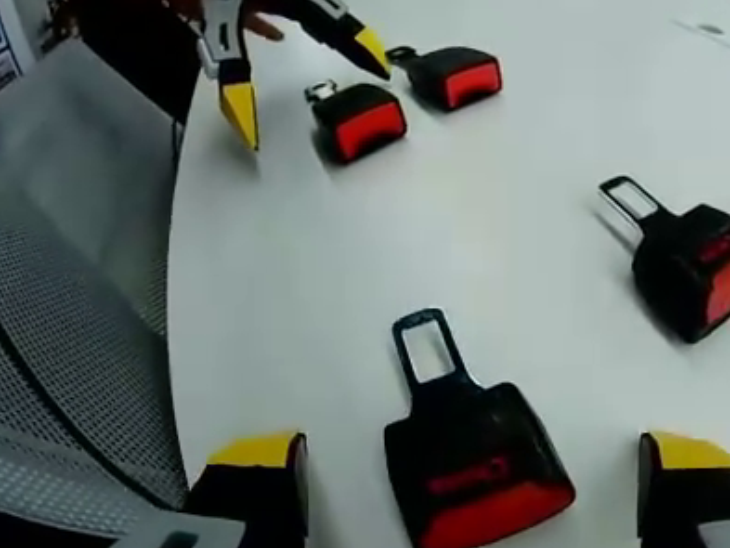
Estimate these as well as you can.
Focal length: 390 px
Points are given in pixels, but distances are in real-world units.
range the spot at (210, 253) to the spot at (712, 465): 26.8 centimetres
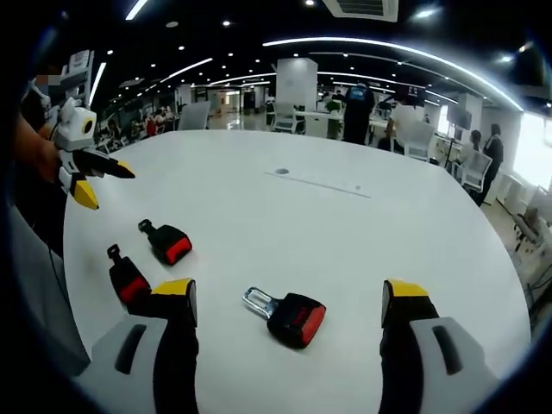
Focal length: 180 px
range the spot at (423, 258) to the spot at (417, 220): 13.2 centimetres
